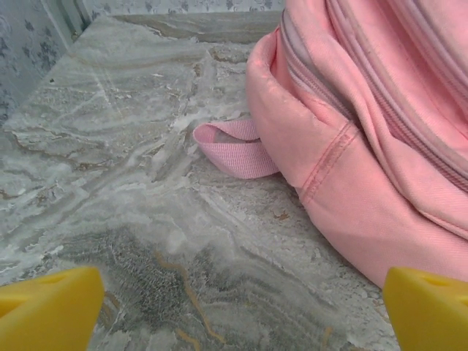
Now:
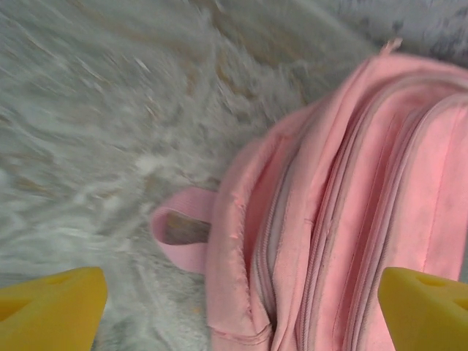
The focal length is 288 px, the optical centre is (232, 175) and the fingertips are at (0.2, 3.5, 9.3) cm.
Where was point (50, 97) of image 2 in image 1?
[94, 112]
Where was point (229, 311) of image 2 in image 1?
[295, 128]
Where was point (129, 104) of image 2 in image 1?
[154, 96]
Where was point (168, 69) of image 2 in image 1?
[177, 70]
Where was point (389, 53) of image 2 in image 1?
out of view
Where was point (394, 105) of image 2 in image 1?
out of view
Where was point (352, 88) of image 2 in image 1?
out of view
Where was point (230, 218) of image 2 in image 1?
[255, 73]
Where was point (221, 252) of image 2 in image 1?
[260, 94]
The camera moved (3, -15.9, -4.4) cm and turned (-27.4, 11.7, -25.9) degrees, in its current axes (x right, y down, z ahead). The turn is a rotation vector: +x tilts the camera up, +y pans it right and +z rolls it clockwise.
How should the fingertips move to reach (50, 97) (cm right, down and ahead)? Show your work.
In image 1: (94, 112)
Lens distortion: small
Corrected for the turn = (94, 112) rotated by (27.4, -11.7, 25.9) degrees = (50, -199)
Disparity in y = -199 − 97 = -296 px
Pixels from centre = -199 − 175 = -374 px
Depth = (focal length × move down − pixels from centre × move ahead) ÷ disparity = (288 × (-15.9) − (-374) × (-4.4)) ÷ (-296) = (-4579.2 − 1645.6) ÷ (-296) = -6224.8 ÷ (-296) = 21.0 cm
Right of the camera ≈ -13.5 cm
Down from the camera ≈ -5.8 cm
Offset = (right, down, depth) − fingertips = (-13.5, -5.8, 21.0) − (0.2, 3.5, 9.3) = (-13.7, -9.3, 11.7) cm
Between the fingers? no
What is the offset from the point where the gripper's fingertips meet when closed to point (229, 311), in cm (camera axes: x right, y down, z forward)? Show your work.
In image 1: (295, 128)
Lens distortion: small
Corrected for the turn = (295, 128) rotated by (27.4, -11.7, 25.9) degrees = (293, -2)
Disparity in y = -2 − 311 = -313 px
Pixels from centre = -2 − 175 = -177 px
Depth = (focal length × move down − pixels from centre × move ahead) ÷ disparity = (288 × (-15.9) − (-177) × (-4.4)) ÷ (-313) = (-4579.2 − 778.8) ÷ (-313) = -5358 ÷ (-313) = 17.1 cm
Right of the camera = (x − centre x) × depth ÷ focal length = (229 − 232) × 17.1 ÷ 288 = -0.2 cm
Down from the camera = (y − centre y) × depth ÷ focal length = (311 − 175) × 17.1 ÷ 288 = 8.1 cm
Offset = (right, down, depth) − fingertips = (-0.2, 8.1, 17.1) − (0.2, 3.5, 9.3) = (-0.4, 4.6, 7.8) cm
Between the fingers? no
